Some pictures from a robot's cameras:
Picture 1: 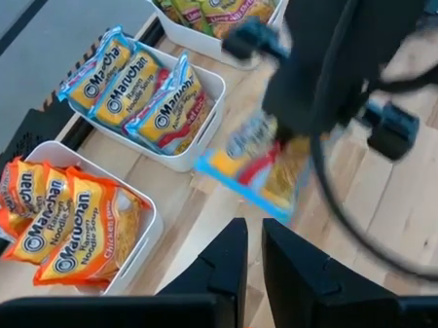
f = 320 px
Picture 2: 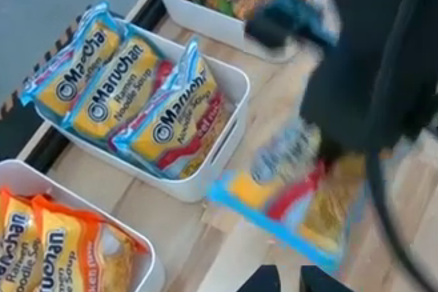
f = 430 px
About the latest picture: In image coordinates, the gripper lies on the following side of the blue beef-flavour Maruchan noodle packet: right.
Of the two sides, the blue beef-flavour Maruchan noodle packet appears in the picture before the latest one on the left.
